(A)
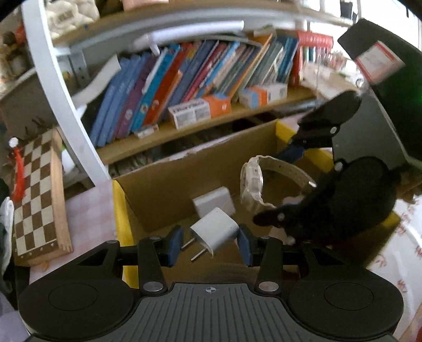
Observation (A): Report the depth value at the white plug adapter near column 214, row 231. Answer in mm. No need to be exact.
137 mm.
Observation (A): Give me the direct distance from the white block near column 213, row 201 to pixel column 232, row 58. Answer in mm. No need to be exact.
389 mm.
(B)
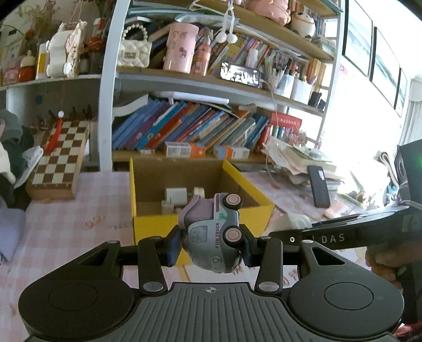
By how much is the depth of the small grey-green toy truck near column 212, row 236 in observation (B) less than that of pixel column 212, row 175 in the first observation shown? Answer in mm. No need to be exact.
151 mm.
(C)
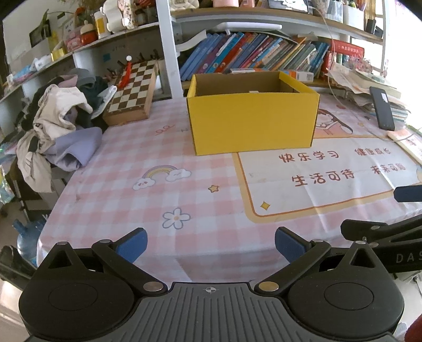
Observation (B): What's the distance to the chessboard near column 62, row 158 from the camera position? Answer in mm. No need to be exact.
418 mm.
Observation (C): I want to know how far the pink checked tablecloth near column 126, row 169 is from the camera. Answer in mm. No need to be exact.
372 mm.
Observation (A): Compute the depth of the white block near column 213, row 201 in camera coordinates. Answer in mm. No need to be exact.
271 mm.
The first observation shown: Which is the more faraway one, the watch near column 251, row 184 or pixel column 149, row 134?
Pixel column 149, row 134.
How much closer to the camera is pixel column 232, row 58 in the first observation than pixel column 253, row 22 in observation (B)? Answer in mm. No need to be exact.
103 mm.
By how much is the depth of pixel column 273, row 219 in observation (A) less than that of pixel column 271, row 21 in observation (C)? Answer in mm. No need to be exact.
459 mm.
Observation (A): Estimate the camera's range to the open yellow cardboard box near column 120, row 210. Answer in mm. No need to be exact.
183 mm.
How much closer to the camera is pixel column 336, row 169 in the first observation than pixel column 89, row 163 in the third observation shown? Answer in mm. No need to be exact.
284 mm.
